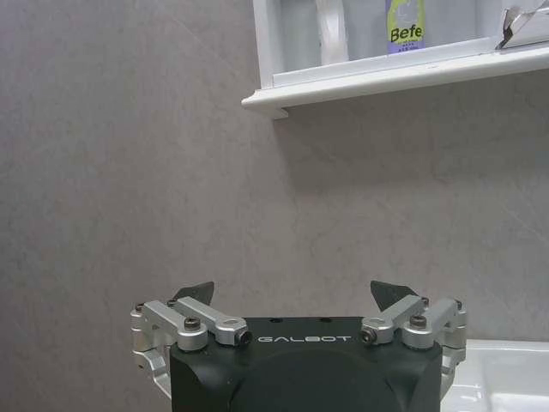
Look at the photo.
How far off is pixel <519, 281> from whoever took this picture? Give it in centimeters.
47.8 cm.

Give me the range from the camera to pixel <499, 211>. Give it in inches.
18.6 in.

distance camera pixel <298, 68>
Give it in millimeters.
524 mm.

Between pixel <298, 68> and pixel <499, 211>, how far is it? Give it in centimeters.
36.2 cm.

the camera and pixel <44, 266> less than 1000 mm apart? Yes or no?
Yes.

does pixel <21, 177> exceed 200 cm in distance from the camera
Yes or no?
No.

